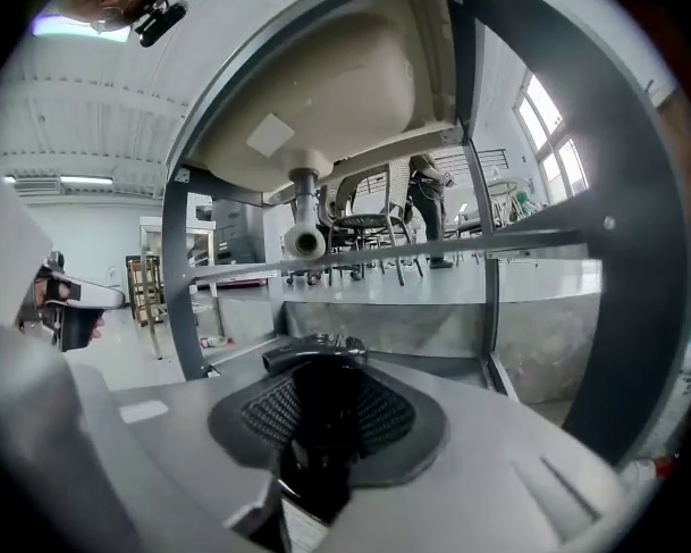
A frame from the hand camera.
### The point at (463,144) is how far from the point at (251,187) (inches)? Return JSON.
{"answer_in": 21.4}

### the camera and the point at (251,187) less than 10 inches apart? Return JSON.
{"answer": false}

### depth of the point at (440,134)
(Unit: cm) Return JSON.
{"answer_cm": 30.4}

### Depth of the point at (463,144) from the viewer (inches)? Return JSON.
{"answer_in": 11.6}

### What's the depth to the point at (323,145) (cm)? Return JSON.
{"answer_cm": 27.5}

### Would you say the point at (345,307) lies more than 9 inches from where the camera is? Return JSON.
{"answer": true}

